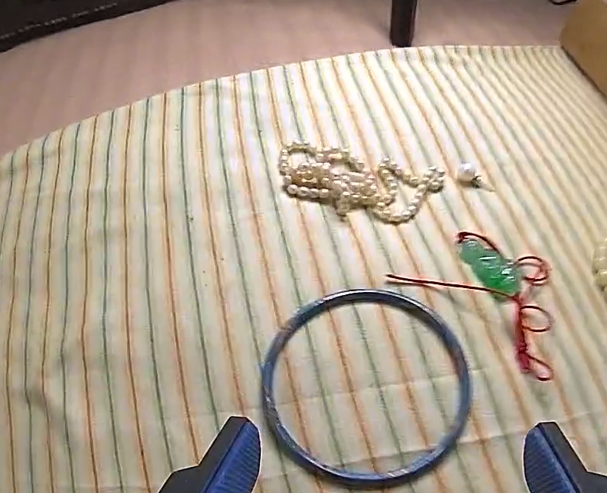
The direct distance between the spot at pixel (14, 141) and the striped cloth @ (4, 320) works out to 12.0 cm.
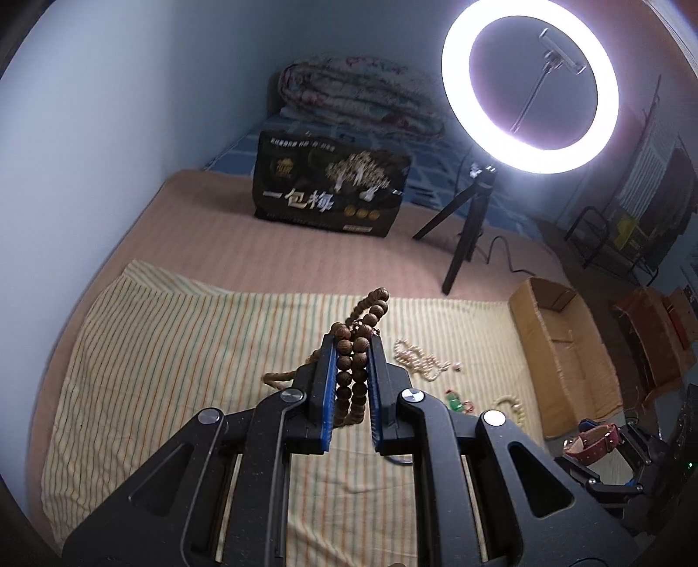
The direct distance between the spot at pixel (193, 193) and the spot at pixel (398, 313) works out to 42.6 cm.
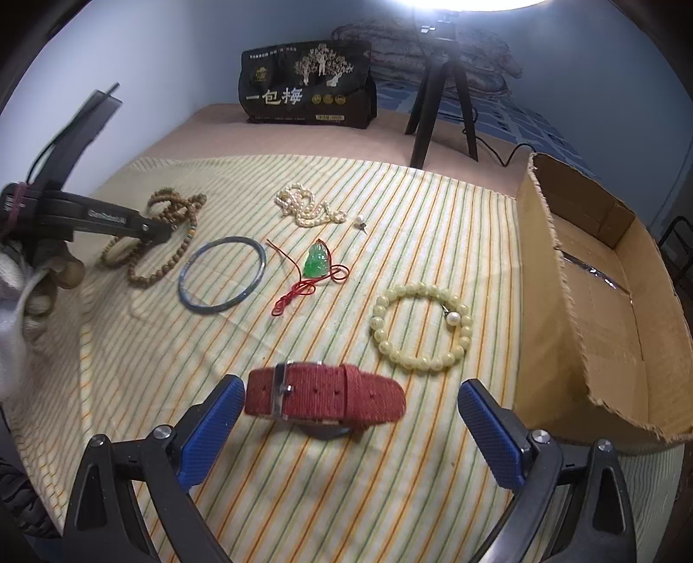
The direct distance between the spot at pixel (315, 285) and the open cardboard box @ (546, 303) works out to 13.7 cm.
